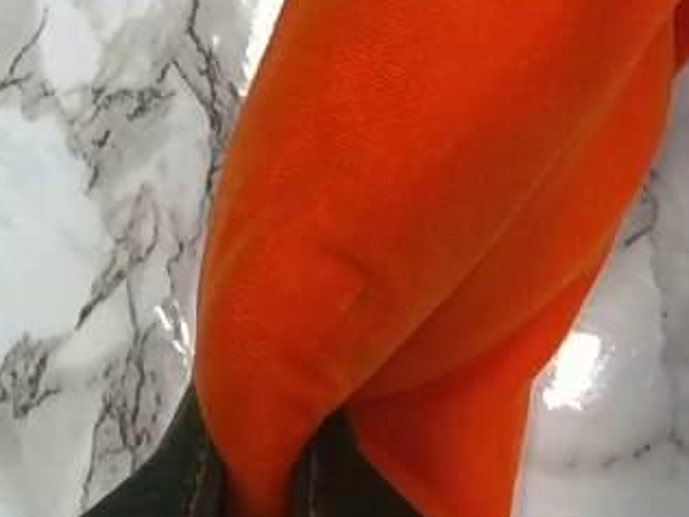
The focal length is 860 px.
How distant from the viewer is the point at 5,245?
0.187m

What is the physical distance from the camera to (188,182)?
18.0 cm

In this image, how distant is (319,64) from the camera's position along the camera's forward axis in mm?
111

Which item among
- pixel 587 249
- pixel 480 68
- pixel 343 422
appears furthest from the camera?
pixel 587 249

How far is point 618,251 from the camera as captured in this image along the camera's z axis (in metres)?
0.169

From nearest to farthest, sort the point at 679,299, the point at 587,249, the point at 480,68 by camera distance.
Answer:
the point at 480,68, the point at 587,249, the point at 679,299

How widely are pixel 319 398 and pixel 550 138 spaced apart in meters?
0.044

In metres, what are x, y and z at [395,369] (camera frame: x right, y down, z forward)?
(0.008, 0.018, 0.135)

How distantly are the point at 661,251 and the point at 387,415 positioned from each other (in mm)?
66

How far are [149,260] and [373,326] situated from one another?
87 millimetres

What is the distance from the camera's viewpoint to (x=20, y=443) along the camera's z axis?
0.620 ft

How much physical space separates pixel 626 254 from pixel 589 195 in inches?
1.49

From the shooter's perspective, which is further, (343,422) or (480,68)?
(343,422)

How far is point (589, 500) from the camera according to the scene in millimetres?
172

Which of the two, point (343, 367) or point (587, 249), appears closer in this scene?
point (343, 367)

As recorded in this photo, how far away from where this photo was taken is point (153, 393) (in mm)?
184

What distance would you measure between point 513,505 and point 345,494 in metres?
0.090

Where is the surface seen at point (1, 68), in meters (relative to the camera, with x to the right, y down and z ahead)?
(-0.075, -0.041, 0.185)

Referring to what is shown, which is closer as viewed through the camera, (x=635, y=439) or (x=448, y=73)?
(x=448, y=73)

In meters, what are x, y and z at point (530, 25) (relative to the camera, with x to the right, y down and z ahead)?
(0.022, -0.027, 0.102)

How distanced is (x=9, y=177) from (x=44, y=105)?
0.058 ft

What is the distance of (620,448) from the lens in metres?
0.171

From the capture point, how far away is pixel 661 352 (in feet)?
0.554
